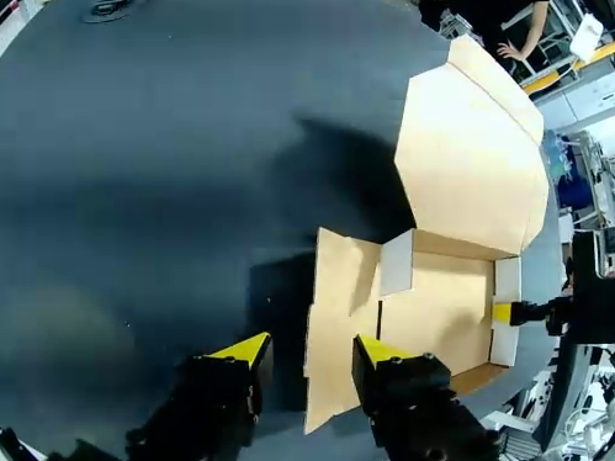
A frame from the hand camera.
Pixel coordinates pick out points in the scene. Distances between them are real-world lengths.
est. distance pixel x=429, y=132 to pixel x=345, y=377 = 7 in
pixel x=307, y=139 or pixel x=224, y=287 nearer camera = pixel x=224, y=287
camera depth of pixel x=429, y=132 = 6 in
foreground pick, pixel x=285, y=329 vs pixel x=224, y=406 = pixel x=224, y=406
